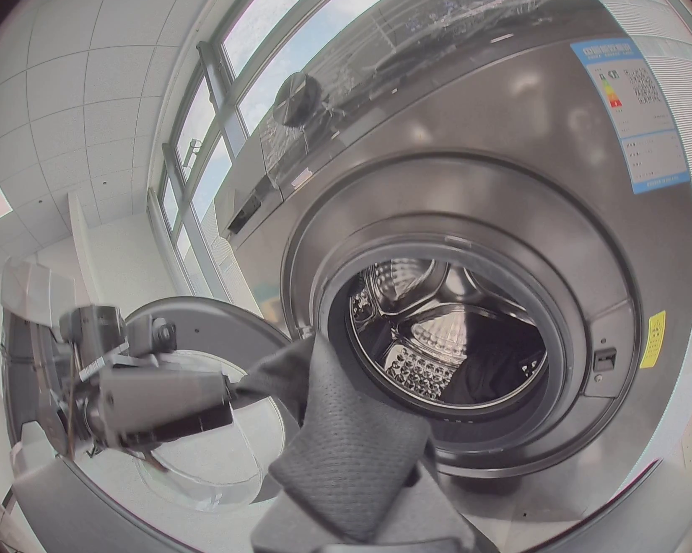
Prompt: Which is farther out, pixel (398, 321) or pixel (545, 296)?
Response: Pixel (398, 321)

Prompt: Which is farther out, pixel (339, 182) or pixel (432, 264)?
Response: Pixel (432, 264)

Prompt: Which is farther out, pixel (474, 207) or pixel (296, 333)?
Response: Pixel (296, 333)

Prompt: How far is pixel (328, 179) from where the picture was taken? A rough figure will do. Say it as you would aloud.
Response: Eight inches

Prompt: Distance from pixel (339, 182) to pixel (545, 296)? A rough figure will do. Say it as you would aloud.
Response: Eight inches

